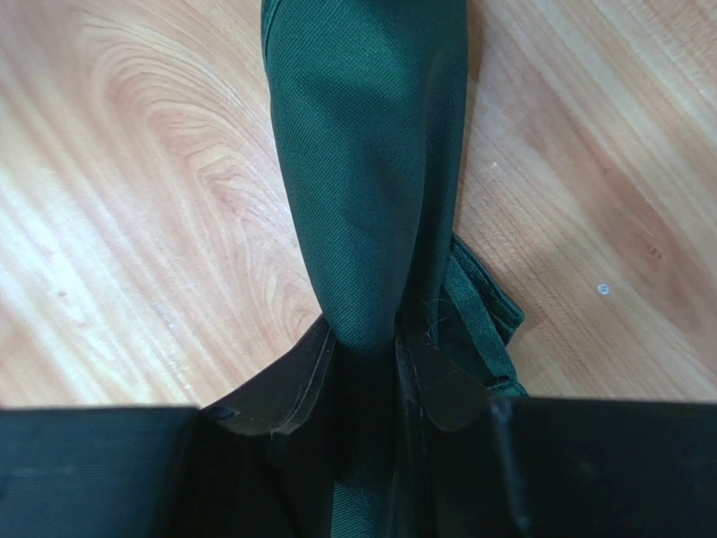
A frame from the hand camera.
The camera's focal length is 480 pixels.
| depth reading for the spot at <81, 342> | 20.6 cm |
| the napkin seen at <371, 168> depth from viewpoint | 11.4 cm |
| depth of the spot at <98, 48> | 17.1 cm |
| distance camera to the spot at <381, 424> | 11.8 cm |
| depth at the spot at <507, 253> | 13.9 cm |
